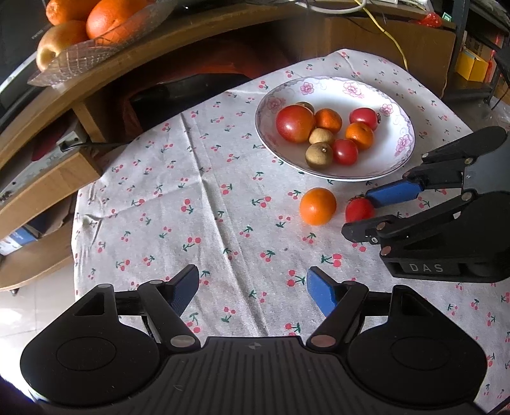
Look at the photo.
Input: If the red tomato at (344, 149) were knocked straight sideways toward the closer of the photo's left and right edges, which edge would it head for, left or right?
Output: right
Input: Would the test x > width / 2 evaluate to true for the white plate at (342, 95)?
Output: yes
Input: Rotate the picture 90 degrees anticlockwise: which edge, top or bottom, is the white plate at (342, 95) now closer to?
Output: top
